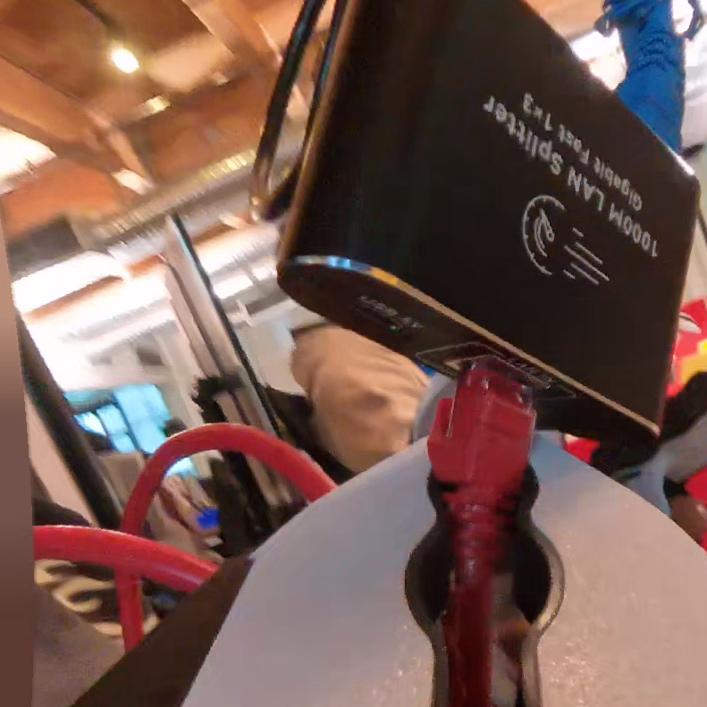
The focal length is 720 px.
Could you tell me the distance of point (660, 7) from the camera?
161 mm

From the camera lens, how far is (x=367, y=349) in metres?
1.197

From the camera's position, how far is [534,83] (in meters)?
0.108

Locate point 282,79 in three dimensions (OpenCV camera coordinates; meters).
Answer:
(-0.021, -0.093, 0.286)

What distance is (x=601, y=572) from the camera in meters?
0.085

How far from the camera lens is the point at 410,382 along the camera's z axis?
118.6 centimetres

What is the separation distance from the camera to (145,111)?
515.1 centimetres

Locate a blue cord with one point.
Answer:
(639,21)

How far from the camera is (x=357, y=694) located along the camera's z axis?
0.072 meters

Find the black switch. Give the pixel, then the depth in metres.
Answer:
[491, 170], 0.103 metres

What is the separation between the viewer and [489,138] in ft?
0.338

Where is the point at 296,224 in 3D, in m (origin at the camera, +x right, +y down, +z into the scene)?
(-0.006, -0.015, 0.098)
